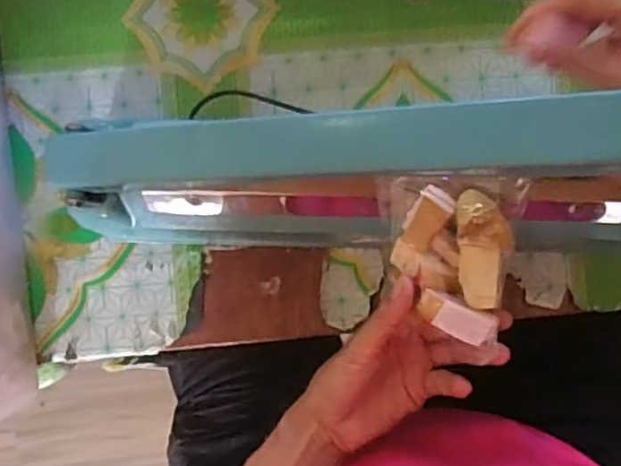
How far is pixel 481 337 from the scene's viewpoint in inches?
14.39

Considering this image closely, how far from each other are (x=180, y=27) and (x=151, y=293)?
19.6 centimetres

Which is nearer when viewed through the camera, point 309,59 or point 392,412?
point 392,412

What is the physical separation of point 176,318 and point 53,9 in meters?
0.244

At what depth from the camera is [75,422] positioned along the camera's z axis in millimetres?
1173

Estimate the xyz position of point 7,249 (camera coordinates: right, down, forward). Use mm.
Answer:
(-210, 13, 485)

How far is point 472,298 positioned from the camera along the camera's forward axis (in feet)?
1.205

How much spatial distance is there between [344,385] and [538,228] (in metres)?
0.181

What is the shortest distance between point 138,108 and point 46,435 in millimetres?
865

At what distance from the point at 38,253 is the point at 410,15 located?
0.327m

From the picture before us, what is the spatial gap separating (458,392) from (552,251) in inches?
5.61

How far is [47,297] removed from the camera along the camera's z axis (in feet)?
1.669

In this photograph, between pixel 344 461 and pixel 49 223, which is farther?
pixel 49 223

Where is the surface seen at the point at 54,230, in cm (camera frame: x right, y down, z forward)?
(-18.6, 0.0, 50.6)

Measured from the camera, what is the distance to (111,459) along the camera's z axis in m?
1.165

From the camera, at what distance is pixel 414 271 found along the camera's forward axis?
0.386 m

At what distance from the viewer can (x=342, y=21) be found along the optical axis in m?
0.496

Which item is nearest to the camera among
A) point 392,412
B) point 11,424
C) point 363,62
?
point 392,412

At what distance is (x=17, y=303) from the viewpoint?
19.14 inches

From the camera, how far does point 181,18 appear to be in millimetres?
506

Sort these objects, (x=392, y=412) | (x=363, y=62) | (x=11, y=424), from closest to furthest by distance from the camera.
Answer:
(x=392, y=412), (x=363, y=62), (x=11, y=424)

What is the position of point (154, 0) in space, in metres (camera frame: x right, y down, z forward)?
(-0.112, -0.169, 0.508)

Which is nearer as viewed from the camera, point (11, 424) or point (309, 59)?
point (309, 59)
